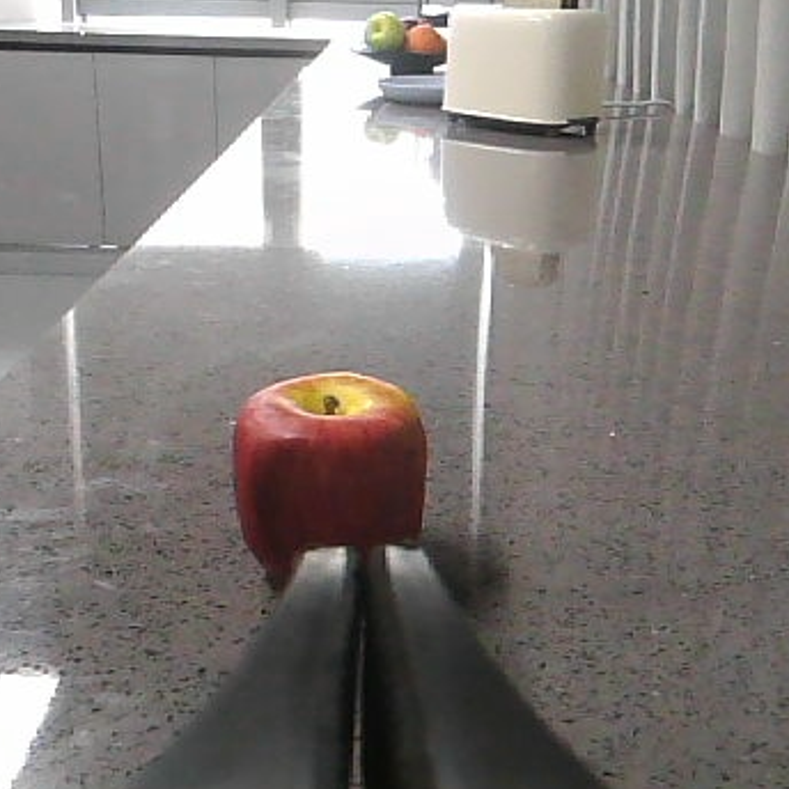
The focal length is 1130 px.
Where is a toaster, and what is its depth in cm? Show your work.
Location: (530, 63)
Edge pixels: (447, 62), (603, 70)
Apparent span = √((603 − 447)² + (70 − 62)²) = 156 px
Real span ≈ 22.2 cm
Depth = focal length × real span ÷ apparent span = 1130 × 22.2 ÷ 156 = 160.8 cm
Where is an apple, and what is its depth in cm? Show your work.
Location: (329, 469)
Edge pixels: (236, 500), (426, 437)
Apparent span = √((426 − 236)² + (500 − 437)²) = 200 px
Real span ≈ 7.0 cm
Depth = focal length × real span ÷ apparent span = 1130 × 7.0 ÷ 200 = 39.5 cm
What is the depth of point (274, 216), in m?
1.027
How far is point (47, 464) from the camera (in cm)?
49.1
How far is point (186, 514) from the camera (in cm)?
43.9
